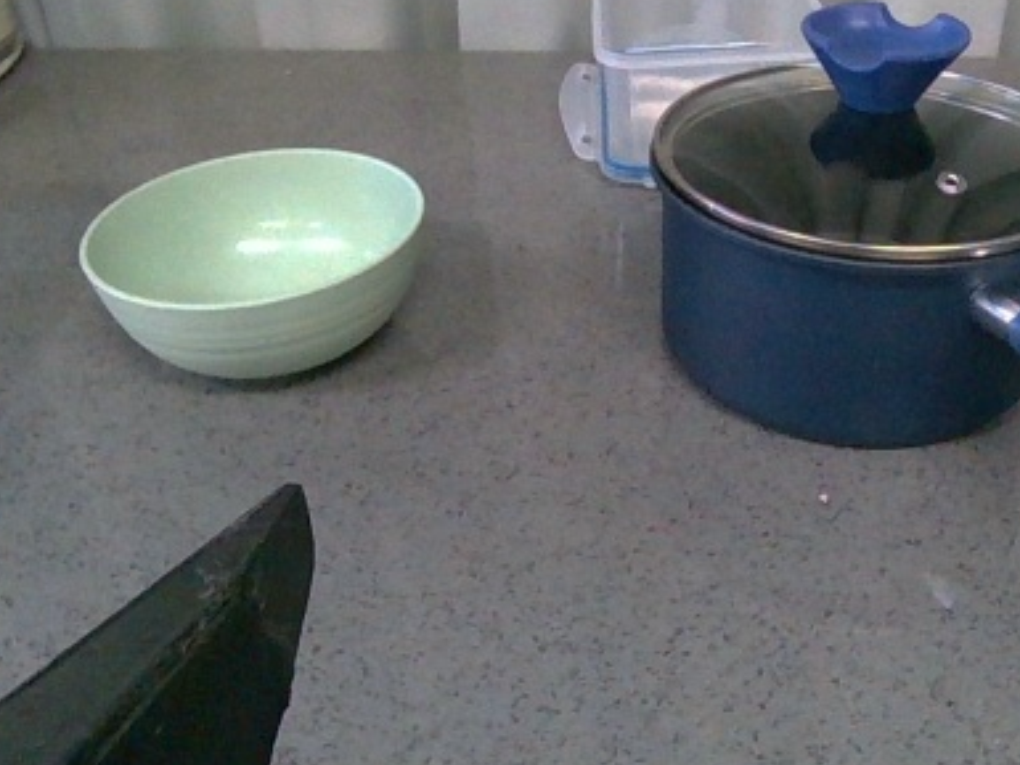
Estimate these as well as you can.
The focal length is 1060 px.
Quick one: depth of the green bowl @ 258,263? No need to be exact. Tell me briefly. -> 19 inches, roughly.
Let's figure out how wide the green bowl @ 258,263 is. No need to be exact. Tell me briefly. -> Maybe 5 inches.
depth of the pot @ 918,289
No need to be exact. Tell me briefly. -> About 14 inches from the camera.
